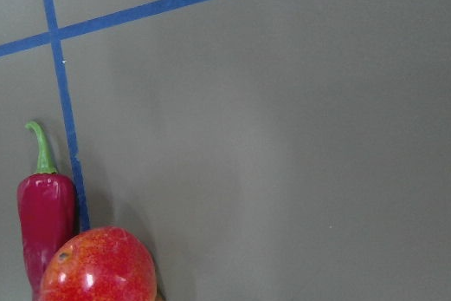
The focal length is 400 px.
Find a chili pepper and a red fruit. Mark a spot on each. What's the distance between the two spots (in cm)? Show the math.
Chili pepper: at (47, 192), depth ~ 31.3 cm
Red fruit: at (102, 271), depth ~ 26.1 cm
Difference across the image ~ 7.1 cm
Depth difference = 31.3 - 26.1 = 5.2 cm
Distance = sqrt(difference across the image**2 + depth difference**2) = sqrt(7.1**2 + 5.2**2) = 8.8 cm
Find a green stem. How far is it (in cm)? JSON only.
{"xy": [45, 164], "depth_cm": 32.8}
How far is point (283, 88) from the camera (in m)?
0.28
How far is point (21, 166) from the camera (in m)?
0.36
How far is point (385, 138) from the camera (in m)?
0.26
